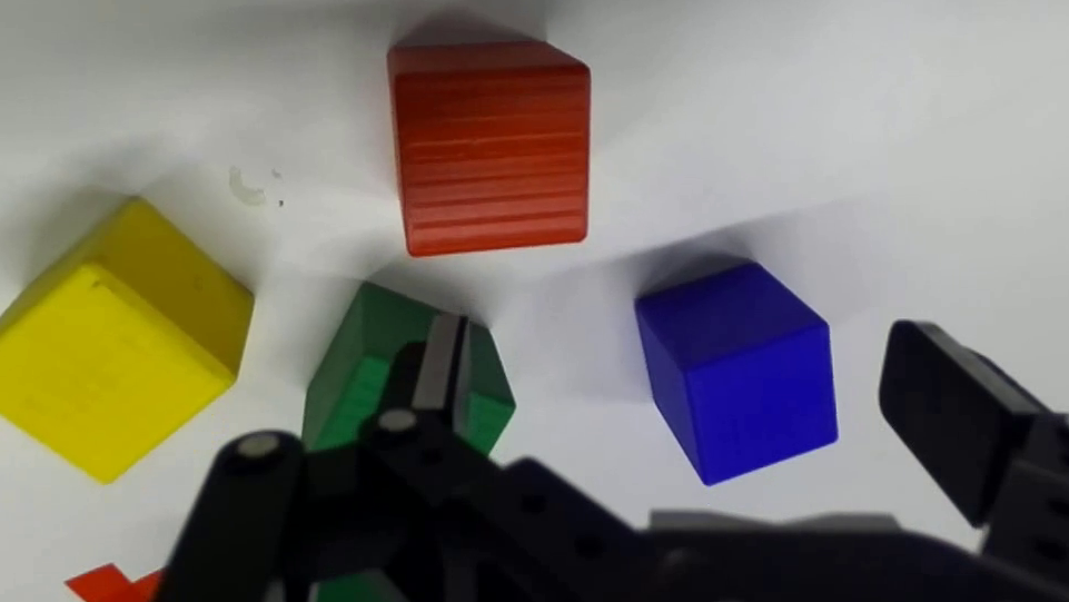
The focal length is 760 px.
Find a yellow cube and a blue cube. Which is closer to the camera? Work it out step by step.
Yellow cube: pixel (98, 349), depth: about 19.4 cm
Blue cube: pixel (742, 378), depth: about 24.0 cm
Compare the depths: 19.4 < 24.0
Closer: yellow cube
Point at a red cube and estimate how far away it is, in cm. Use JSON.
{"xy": [493, 150], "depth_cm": 19.5}
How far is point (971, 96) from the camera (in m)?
0.27
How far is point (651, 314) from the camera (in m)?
0.27
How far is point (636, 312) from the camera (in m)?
0.28
